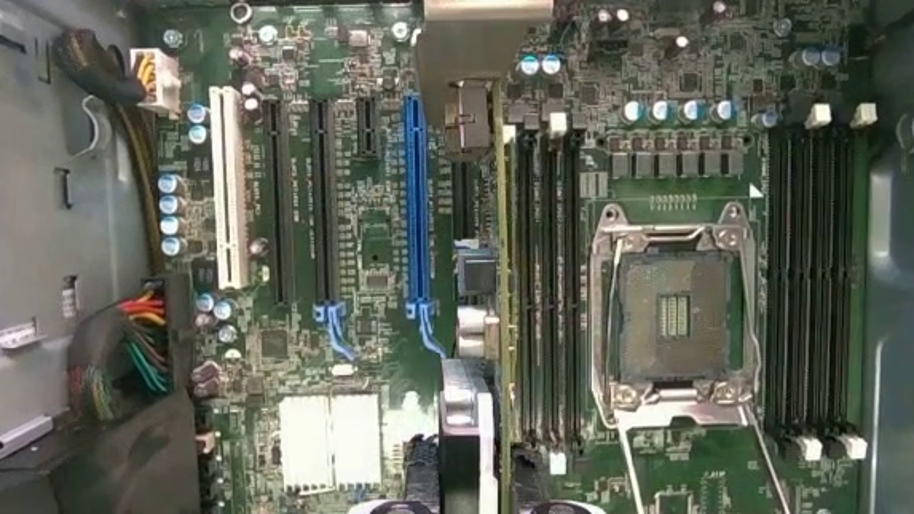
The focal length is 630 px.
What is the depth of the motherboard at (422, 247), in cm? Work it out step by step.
Real size: about 31.4 cm
Opposite edges: (167, 242), (860, 256)
Apparent size = sqrt((860 - 167)^2 + (256 - 242)^2) = 693 px
Depth = focal length * real size / apparent size = 630 * 31.4 / 693 = 28.5 cm
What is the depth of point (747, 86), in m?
0.280
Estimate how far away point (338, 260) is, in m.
0.282
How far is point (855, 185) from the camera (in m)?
0.284
